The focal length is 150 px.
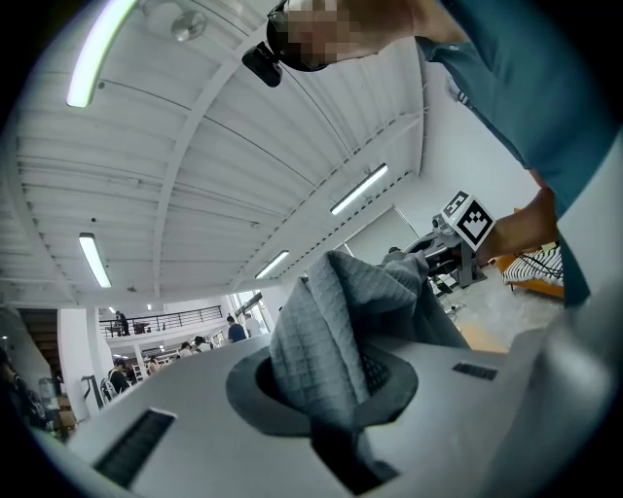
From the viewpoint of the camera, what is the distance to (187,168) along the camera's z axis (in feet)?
3.914

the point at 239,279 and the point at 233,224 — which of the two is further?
the point at 239,279

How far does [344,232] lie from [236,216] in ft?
9.712

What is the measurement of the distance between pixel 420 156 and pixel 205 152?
402.9cm

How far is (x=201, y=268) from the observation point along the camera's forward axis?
2899 mm

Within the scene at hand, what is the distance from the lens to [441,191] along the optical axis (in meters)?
2.795

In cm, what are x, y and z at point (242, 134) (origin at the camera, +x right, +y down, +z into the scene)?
(-73.3, -118.6, 124.2)

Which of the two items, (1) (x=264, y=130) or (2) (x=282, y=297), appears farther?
(2) (x=282, y=297)

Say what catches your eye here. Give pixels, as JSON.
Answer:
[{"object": "cloth", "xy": [341, 330]}]

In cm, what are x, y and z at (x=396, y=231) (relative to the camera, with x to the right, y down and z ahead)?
(220.0, -42.2, 354.1)

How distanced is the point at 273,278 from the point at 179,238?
3738mm

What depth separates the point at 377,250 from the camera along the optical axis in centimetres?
380.7

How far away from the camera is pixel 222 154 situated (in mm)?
1301

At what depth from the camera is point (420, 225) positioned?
3132 mm

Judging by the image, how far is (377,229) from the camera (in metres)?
3.830

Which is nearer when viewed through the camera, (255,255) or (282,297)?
(255,255)

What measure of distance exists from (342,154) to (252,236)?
2.304m

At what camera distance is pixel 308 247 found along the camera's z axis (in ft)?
15.290
